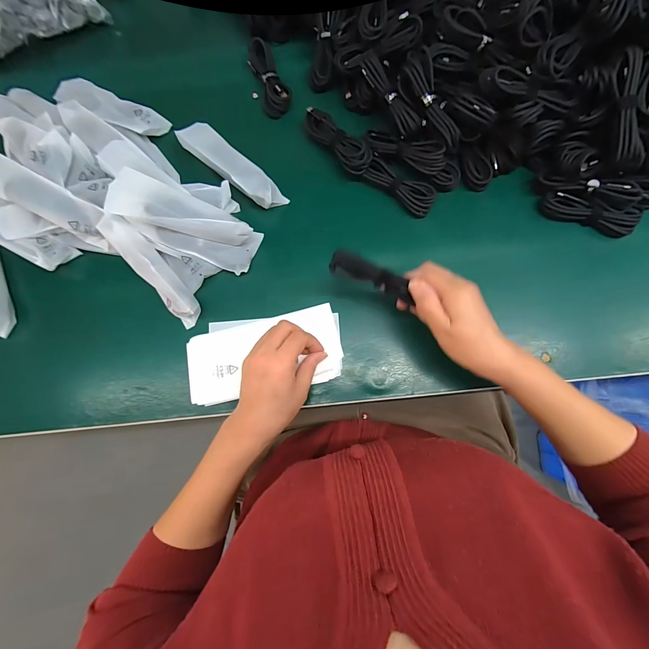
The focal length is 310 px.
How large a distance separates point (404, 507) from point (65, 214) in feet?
1.526

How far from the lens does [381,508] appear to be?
21.0 centimetres

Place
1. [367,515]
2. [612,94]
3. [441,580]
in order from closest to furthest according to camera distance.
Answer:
[441,580], [367,515], [612,94]

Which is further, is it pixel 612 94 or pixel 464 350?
pixel 612 94

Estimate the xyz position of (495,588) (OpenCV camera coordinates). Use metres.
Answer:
(0.090, 0.138, 0.165)

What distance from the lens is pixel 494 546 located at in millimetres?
182

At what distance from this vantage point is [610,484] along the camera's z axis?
29.3 centimetres

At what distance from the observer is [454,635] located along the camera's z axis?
147 mm

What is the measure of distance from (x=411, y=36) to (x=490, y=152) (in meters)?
0.170

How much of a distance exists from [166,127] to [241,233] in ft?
0.713

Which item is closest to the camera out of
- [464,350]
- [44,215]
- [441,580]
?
[441,580]

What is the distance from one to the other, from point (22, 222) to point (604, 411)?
0.664 m

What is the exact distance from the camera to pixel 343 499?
214 mm

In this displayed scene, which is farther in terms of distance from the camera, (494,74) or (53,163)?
(53,163)

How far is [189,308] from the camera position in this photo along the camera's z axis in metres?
0.355

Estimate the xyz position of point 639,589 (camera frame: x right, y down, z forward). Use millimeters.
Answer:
(162, 136, 161)

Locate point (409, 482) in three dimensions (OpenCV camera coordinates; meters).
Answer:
(0.060, 0.113, 0.224)

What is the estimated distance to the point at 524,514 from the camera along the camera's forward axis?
196mm

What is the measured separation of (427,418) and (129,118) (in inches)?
22.91

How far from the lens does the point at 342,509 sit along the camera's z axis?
20.8 centimetres

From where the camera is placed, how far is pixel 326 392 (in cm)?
37.1

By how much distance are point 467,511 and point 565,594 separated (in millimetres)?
54
